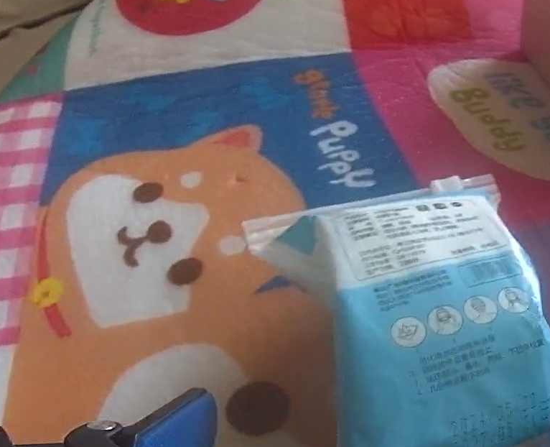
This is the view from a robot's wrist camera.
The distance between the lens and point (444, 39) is 372 millimetres.
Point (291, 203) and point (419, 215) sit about 99 millimetres from each other.
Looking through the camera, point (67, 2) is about 964 millimetres away.
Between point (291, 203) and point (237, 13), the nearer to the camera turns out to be point (291, 203).
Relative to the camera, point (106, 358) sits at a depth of 207 millimetres.
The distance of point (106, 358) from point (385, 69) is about 253 millimetres.
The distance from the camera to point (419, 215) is 170 millimetres.
